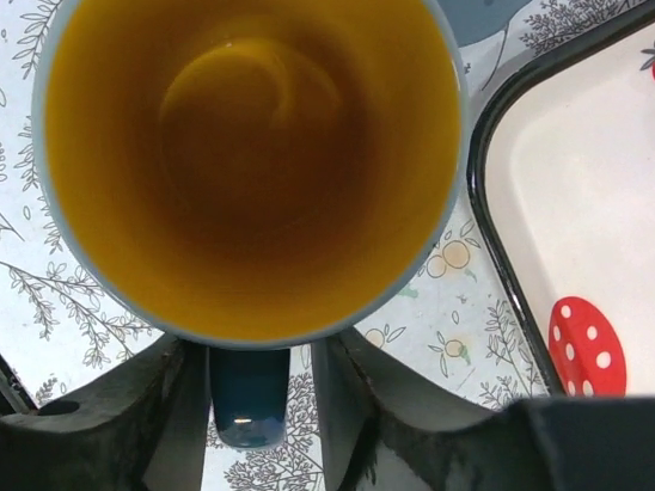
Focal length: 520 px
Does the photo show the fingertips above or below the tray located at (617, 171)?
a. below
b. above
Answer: a.
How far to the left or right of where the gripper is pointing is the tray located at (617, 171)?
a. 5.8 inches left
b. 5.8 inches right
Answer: b.
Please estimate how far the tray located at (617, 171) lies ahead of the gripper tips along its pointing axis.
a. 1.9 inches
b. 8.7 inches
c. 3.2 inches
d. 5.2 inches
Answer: c.
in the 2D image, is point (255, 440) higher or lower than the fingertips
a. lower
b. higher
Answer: a.
